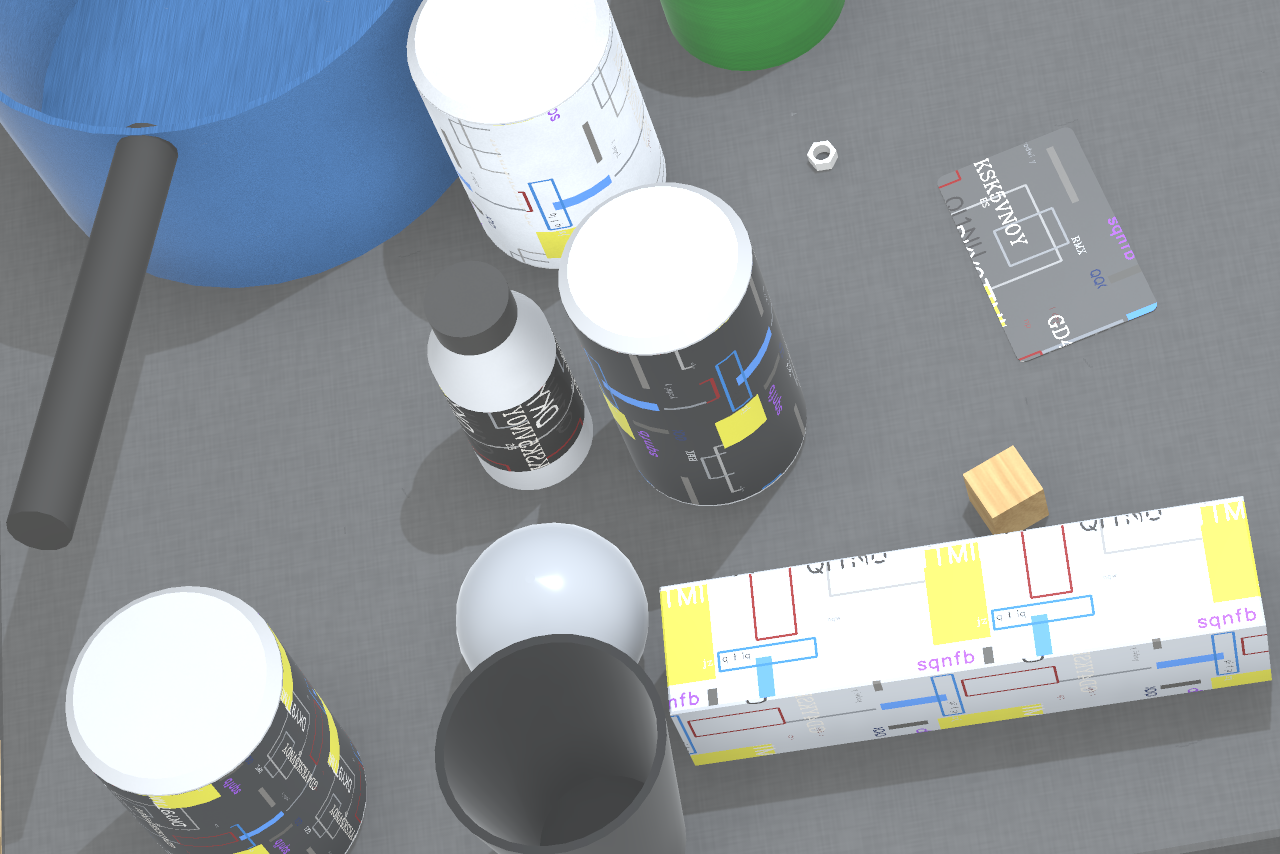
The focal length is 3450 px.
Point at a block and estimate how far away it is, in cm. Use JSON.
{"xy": [1006, 493], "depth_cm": 119.2}
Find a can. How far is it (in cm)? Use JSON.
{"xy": [533, 113], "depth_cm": 120.1}
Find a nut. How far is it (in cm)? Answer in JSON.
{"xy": [819, 149], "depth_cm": 129.5}
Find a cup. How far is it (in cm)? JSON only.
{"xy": [561, 752], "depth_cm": 117.4}
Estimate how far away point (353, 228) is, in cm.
130.1
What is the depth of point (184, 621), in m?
1.132
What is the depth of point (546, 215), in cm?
125.7
